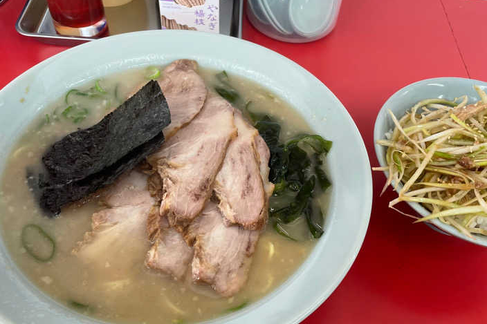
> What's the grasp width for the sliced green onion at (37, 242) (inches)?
0.6 inches
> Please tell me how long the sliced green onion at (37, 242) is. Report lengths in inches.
0.9 inches
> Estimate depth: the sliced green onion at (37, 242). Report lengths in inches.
13.3 inches
